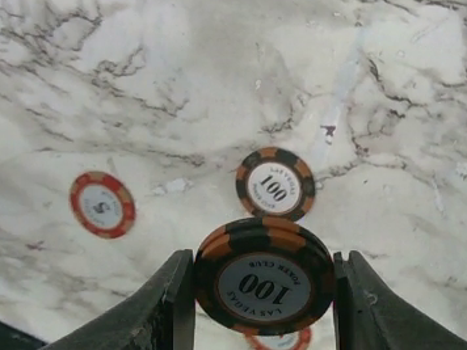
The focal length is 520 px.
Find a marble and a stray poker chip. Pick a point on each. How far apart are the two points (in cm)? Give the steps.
Marble: at (150, 29), depth ≈ 23.7 cm
Stray poker chip: at (102, 205), depth ≈ 28.4 cm
Offset in the image plane ≈ 9.1 cm
Depth offset = 28.4 − 23.7 = 4.7 cm
Straight-line distance = √(offset in the image plane² + depth offset²) = √(9.1² + 4.7²) = 10.2 cm
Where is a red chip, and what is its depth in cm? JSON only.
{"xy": [289, 346], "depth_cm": 28.9}
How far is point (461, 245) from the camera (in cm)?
24.1
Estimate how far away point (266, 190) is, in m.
0.254
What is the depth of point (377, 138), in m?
0.230
